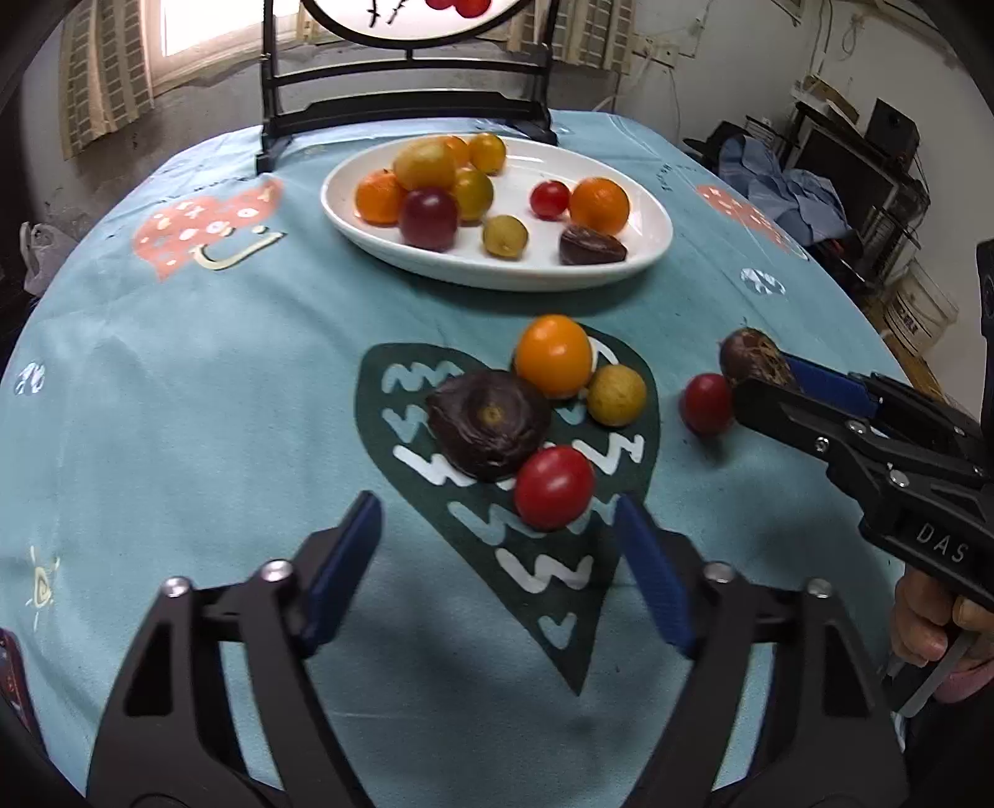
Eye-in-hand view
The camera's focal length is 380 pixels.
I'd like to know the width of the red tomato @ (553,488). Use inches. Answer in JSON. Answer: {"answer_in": 1.2}
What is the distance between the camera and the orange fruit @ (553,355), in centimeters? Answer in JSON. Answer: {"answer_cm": 15.3}
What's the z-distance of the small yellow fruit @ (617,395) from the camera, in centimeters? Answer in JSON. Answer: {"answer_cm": 15.4}
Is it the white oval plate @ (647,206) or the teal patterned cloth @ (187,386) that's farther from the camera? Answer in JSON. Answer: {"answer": "white oval plate"}
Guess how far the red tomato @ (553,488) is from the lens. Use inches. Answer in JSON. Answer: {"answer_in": 4.9}
